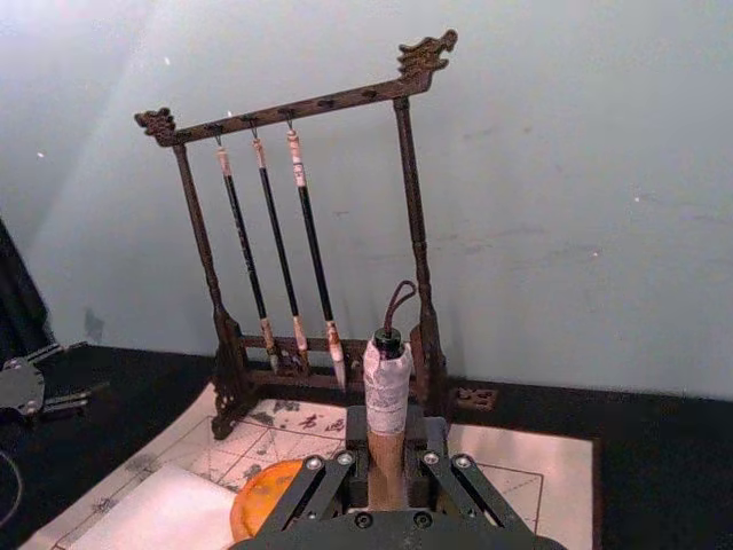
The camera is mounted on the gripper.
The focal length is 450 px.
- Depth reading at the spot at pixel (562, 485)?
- 37.4 cm.
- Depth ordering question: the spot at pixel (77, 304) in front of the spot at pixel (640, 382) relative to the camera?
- No.
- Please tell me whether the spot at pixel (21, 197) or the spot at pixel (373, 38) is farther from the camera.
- The spot at pixel (21, 197).
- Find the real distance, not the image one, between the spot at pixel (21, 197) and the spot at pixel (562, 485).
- 97.4 cm.
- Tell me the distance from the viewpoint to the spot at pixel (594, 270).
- 45.6 cm.
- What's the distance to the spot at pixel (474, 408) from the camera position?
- 49.5 cm.
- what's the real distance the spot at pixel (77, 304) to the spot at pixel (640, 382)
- 94.8 cm.
